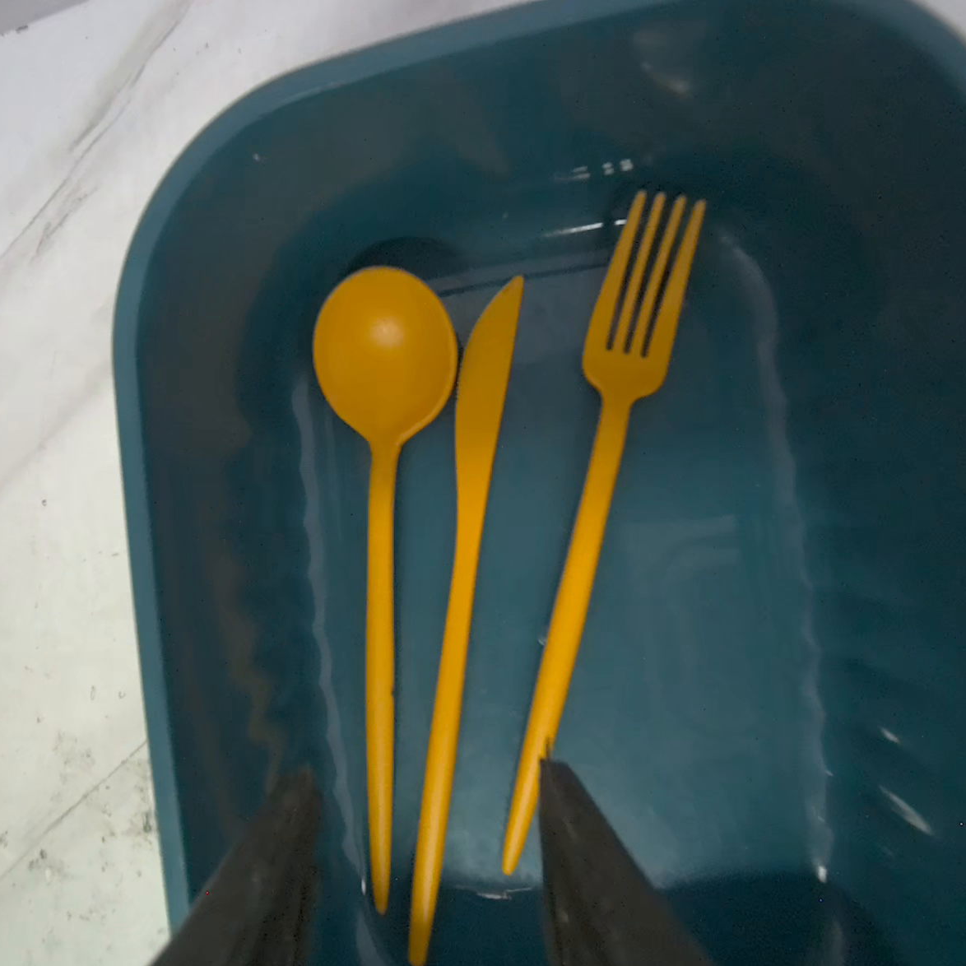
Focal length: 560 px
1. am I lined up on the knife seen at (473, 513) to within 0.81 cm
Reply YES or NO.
NO
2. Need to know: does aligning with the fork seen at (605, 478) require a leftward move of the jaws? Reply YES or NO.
NO
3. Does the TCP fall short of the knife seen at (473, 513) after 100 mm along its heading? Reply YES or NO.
NO
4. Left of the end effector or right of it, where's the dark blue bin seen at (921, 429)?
In the photo, the dark blue bin seen at (921, 429) is found to the right of the gripper.
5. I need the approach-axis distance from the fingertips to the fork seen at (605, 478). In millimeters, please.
Only counting the approach direction, the fork seen at (605, 478) is forward of the fingertip plane by 73 mm.
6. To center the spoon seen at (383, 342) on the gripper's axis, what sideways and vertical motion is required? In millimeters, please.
The alignment correction needed for the spoon seen at (383, 342) in the gripper's frame is 7 mm to the left and 51 mm up.
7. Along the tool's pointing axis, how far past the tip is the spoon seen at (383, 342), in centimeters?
The forward distance from the fingertips along the gripper's pointing direction to the spoon seen at (383, 342) is 8.6 cm.
